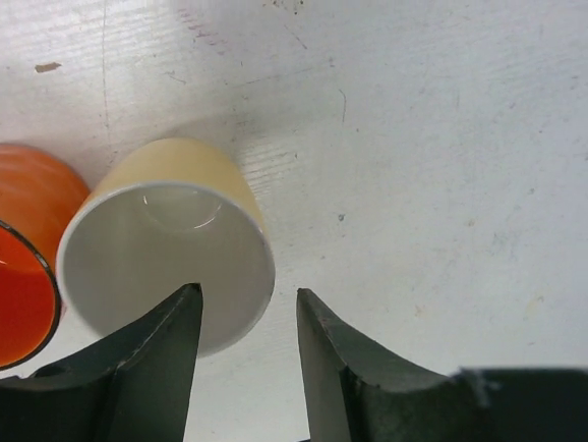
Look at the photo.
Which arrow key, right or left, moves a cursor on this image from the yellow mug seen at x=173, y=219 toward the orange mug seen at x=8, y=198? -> left
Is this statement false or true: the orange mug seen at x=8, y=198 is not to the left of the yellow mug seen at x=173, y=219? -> false
